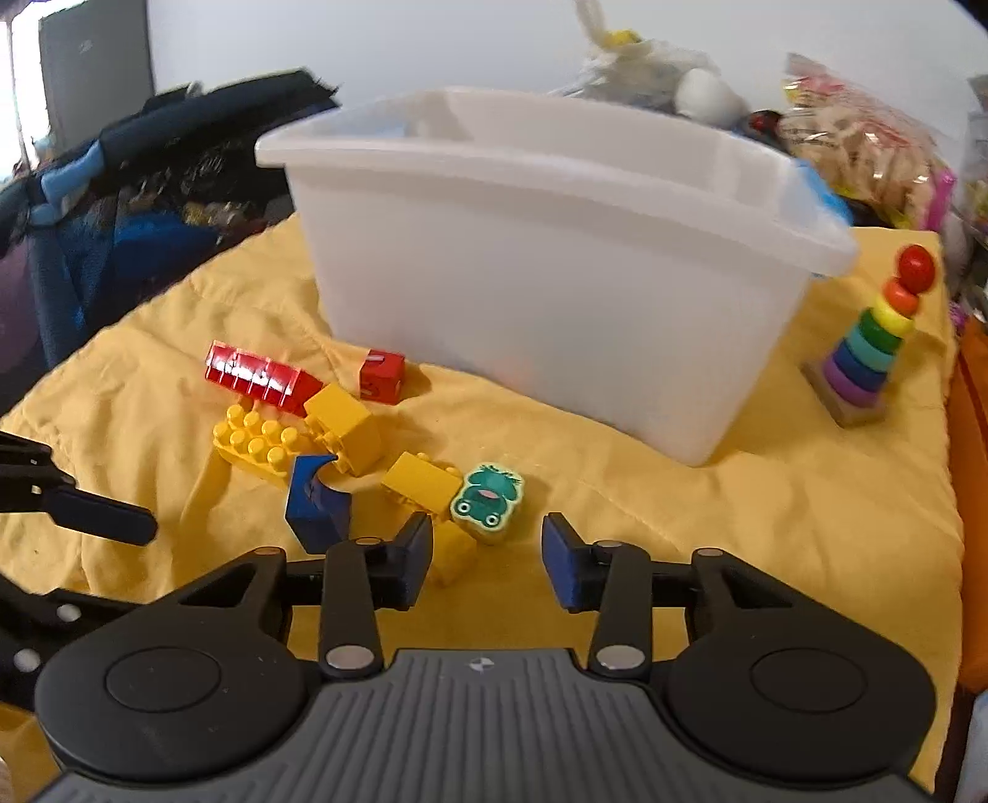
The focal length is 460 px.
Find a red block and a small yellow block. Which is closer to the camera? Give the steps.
Red block: at (382, 372), depth ≈ 22.5 cm
Small yellow block: at (338, 419), depth ≈ 19.2 cm
Comparison: 19.2 < 22.5
Answer: small yellow block
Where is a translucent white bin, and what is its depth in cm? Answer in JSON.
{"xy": [615, 263], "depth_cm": 15.4}
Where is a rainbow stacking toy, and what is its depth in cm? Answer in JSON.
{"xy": [849, 380], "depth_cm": 23.5}
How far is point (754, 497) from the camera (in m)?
0.19
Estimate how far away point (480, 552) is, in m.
0.18
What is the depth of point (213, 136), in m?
0.40
